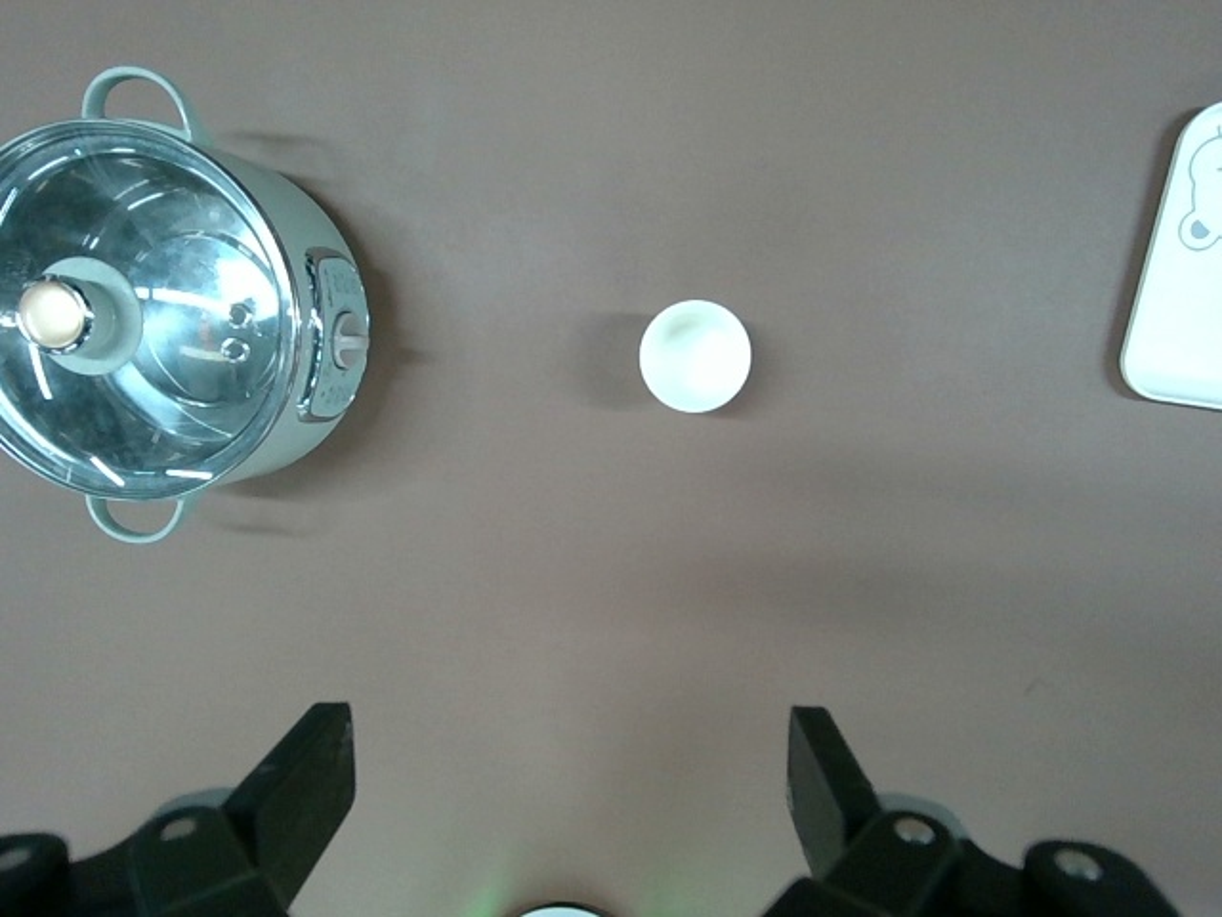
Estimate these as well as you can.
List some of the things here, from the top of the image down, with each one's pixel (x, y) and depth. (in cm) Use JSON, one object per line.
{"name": "white round object", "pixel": [54, 316], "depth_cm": 41.8}
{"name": "electric cooking pot", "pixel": [180, 318], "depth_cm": 55.0}
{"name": "white plastic board", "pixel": [1173, 342], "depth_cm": 56.8}
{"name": "white round object", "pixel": [695, 354], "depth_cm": 52.2}

